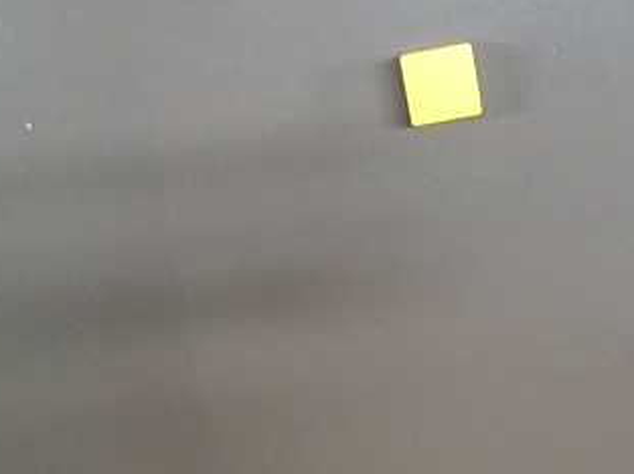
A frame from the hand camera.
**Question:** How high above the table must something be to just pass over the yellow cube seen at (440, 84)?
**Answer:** Around 0.029 m.

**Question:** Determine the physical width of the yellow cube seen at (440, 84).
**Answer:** Around 0.050 m.

